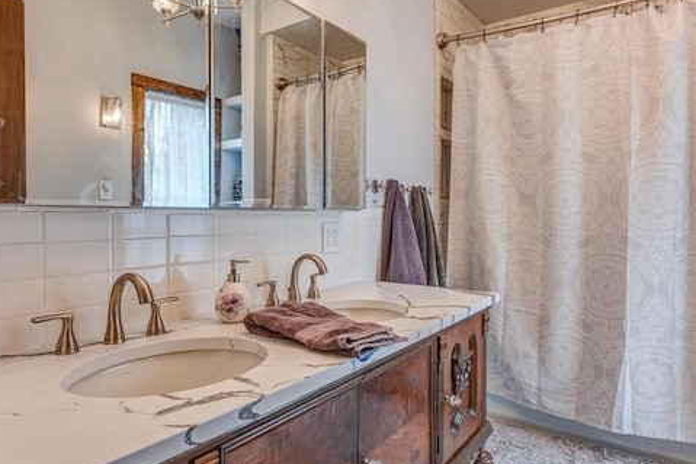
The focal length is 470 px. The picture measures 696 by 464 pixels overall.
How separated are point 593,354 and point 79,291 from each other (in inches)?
78.8

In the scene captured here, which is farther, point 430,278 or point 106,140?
point 430,278

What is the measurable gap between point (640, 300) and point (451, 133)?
1.16m

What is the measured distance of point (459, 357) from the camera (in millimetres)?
1362

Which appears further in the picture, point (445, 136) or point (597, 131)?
point (445, 136)

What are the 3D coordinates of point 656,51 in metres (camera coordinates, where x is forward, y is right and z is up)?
(1.96, 1.23, 0.72)

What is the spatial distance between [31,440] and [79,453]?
8cm

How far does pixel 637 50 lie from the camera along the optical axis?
6.53 ft

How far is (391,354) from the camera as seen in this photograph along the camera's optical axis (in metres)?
1.03

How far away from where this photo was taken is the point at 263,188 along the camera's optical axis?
1.40m

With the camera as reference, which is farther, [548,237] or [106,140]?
[548,237]

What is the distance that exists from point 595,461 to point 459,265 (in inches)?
38.9

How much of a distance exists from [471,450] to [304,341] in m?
0.82

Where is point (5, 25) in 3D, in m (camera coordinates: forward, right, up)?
(0.84, -0.63, 0.38)

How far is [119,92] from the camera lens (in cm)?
104

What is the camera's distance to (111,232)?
1042 millimetres

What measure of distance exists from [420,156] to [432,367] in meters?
1.29

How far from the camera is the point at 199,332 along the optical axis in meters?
1.07

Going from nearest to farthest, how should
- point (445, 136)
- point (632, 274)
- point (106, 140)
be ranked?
1. point (106, 140)
2. point (632, 274)
3. point (445, 136)

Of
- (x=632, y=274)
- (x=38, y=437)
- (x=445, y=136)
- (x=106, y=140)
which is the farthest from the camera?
(x=445, y=136)

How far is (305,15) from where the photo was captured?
156 cm

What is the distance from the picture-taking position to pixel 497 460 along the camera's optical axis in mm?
2020

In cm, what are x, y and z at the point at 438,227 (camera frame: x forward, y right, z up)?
(248, 46, 2)
